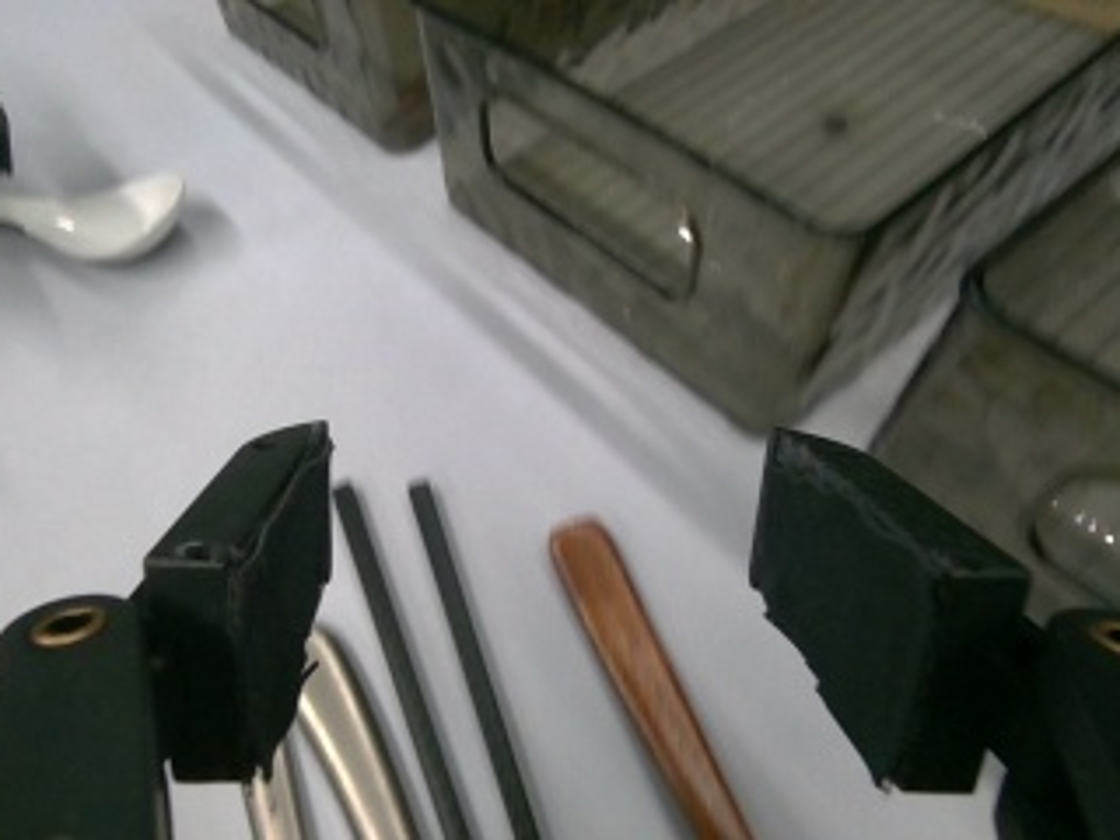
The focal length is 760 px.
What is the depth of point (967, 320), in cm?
13.7
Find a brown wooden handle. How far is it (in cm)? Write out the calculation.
Location: (638, 652)
Endpoints: (620, 698), (673, 673)
Size in pixels = √((673 − 620)² + (698 − 673)²) = 59 px
True size ≈ 1.4 cm
Distance from the camera = focal length × true size ÷ size in pixels = 760 × 1.4 ÷ 59 = 18.0 cm
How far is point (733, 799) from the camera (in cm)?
15.7
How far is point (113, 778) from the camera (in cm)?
5.0
